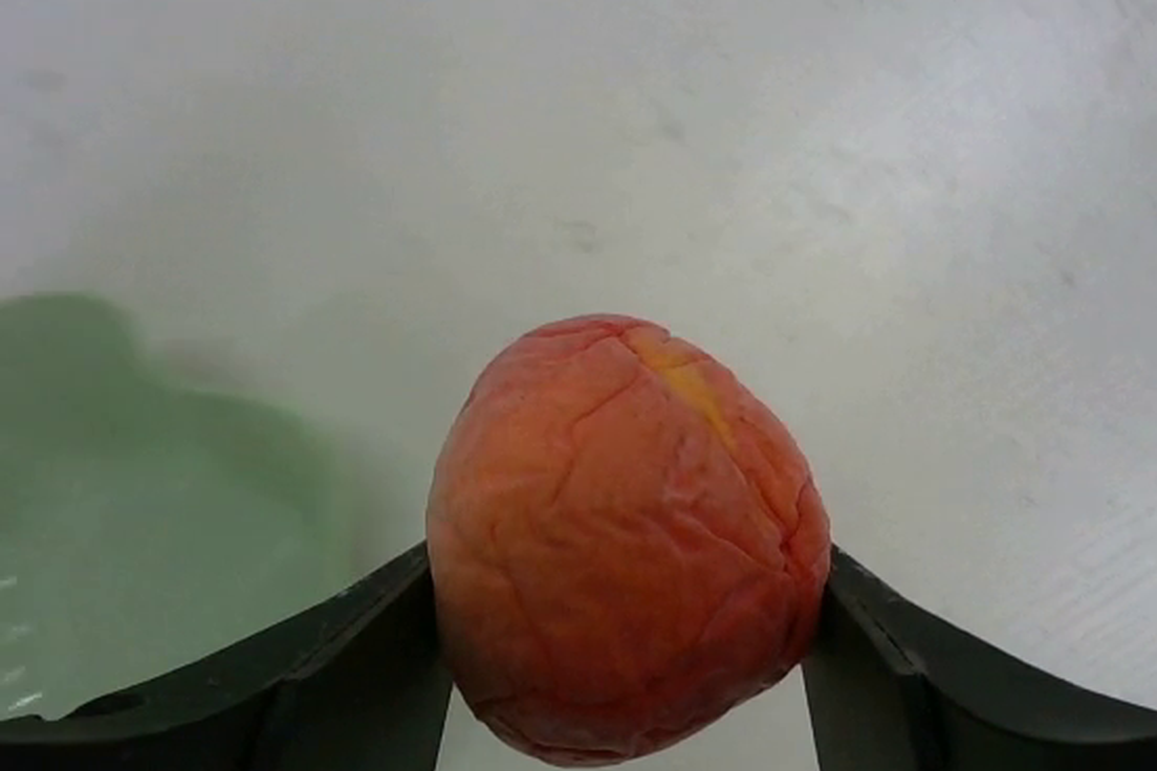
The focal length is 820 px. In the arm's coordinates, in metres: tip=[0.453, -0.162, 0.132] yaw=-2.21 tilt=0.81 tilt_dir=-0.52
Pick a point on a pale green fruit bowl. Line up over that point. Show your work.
Pale green fruit bowl: at (147, 520)
Going straight down, the gripper lands at: (629, 557)
Error right in the picture ≈ -0.190 m
Error up in the picture ≈ -0.013 m (measured in the arm's xy plane; from this camera angle, the point appears above the landing spot)
Picture right, in the arm's axes = (cos(yaw), sin(yaw)) = (cos(-2.21), sin(-2.21)) = (-0.597, -0.803)
Picture up, in the arm's axes = (-sin(yaw), cos(yaw)) = (0.803, -0.597)
Move = error right × picture right + error up × picture up = -0.190 × (-0.597, -0.803) + (-0.013) × (0.803, -0.597) = (0.103, 0.160) m
Goal = tip + move = (0.453, -0.162) + (0.103, 0.160) = (0.556, -0.002) m
Distance to move = √(0.103² + 0.160²) = 0.190 m
Lined up to begin with (within 0.02 m)? 0.190 ≥ 0.02, so no
